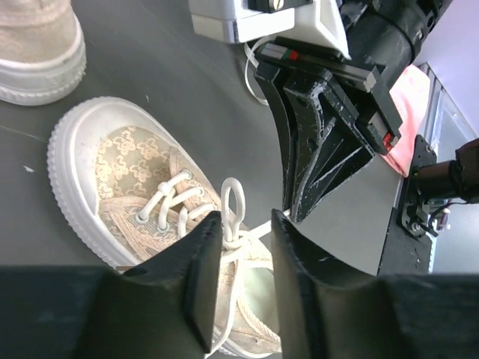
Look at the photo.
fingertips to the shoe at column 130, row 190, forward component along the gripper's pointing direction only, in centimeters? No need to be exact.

around 5cm

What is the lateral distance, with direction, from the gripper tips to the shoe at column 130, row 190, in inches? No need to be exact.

left by 3in

